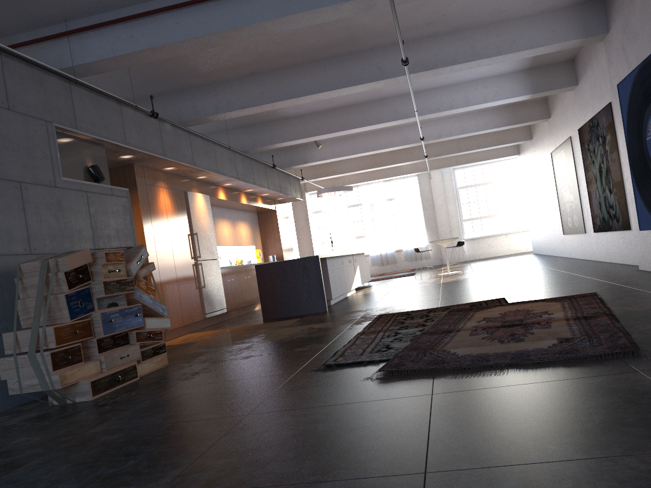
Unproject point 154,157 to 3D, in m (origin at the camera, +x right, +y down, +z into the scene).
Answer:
(-2.83, -1.44, 8.17)

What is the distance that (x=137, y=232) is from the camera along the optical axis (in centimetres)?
838

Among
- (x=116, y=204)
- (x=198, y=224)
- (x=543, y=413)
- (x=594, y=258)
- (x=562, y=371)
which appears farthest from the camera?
(x=594, y=258)

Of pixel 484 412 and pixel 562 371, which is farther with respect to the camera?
pixel 562 371

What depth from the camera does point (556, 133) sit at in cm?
1339

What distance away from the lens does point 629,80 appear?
758cm

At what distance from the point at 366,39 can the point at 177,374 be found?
5.55 metres

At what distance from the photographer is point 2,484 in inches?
108

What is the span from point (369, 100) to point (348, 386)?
8.87m

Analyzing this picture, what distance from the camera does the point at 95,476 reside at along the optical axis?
2649 millimetres

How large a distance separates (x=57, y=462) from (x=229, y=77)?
7165 mm

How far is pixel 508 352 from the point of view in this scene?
3838mm

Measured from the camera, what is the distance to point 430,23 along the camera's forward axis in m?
8.02

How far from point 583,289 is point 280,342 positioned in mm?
3794

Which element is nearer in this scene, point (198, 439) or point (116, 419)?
point (198, 439)

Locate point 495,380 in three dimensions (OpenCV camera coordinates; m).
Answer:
(0.85, 0.72, 3.27)

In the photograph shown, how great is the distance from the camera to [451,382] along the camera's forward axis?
3371mm

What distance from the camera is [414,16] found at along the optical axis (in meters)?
7.72

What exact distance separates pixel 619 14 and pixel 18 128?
7442 mm

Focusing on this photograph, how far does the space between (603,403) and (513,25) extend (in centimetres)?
719

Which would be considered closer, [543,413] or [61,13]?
[543,413]

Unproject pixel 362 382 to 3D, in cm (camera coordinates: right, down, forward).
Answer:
(8, 84, 376)

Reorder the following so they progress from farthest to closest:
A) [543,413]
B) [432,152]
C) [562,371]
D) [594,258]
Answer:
1. [432,152]
2. [594,258]
3. [562,371]
4. [543,413]
